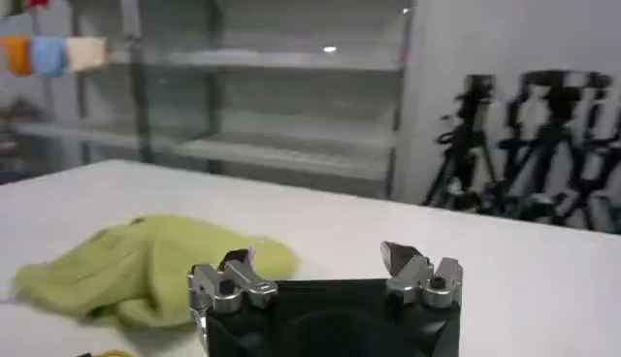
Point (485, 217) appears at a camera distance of 59 centimetres.
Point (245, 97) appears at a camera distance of 159 centimetres.
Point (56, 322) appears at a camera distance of 31 centimetres.
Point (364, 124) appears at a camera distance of 145 centimetres.
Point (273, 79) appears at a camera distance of 152 centimetres.
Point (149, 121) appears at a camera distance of 125 centimetres.
